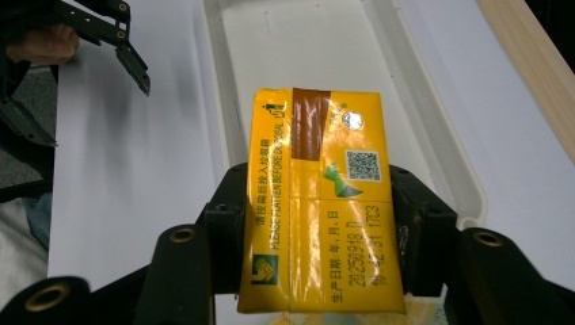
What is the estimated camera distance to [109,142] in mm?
297

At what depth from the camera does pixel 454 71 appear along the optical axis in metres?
0.335

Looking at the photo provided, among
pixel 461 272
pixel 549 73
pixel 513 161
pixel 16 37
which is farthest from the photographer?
pixel 549 73

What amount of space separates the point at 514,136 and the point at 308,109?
319 millimetres

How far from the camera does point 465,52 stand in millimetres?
345

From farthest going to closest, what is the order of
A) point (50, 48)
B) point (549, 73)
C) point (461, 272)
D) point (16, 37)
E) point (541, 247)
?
point (549, 73) → point (541, 247) → point (50, 48) → point (16, 37) → point (461, 272)

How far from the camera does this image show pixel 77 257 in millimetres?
256

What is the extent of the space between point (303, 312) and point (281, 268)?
11mm

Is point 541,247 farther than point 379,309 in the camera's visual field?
Yes

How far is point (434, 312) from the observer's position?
0.640 feet

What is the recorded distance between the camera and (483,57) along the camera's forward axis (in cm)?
34.3

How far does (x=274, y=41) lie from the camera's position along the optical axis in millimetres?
340

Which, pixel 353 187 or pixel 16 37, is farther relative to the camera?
pixel 16 37

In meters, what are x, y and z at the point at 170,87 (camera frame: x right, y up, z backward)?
(-0.127, 0.082, -0.321)

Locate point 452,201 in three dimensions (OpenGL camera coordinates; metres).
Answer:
(0.155, -0.036, -0.276)

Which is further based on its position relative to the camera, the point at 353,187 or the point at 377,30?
the point at 377,30

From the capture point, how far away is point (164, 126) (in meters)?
0.305

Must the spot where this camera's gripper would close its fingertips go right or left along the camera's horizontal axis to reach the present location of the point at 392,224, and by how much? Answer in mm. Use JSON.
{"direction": "right", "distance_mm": 20}

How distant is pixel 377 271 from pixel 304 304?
2.0 cm

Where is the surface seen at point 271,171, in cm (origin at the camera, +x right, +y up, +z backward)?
(-0.4, -0.3, -8.4)

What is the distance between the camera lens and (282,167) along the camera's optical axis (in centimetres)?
8.5

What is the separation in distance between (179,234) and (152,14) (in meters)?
0.376

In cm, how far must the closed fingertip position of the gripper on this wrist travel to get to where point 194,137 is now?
21.7

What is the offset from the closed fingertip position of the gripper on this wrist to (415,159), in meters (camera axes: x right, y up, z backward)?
(0.120, 0.010, -0.183)

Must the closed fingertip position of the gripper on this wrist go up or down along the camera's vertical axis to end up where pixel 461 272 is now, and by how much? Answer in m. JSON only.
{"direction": "down", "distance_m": 0.018}

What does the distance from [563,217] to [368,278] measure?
318mm

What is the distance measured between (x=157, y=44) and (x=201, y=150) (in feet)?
0.485
